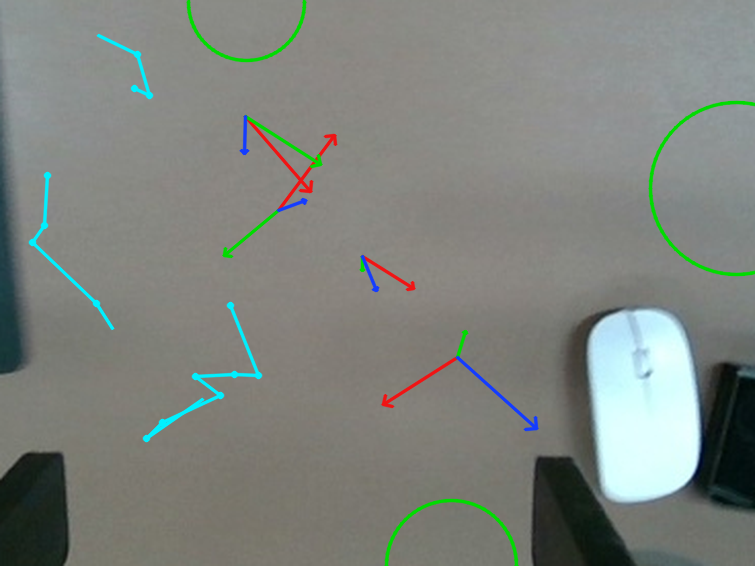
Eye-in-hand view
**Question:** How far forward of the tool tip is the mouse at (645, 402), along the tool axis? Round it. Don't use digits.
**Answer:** twenty-seven centimetres

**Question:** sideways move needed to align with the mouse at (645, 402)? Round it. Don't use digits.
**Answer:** right seventeen centimetres

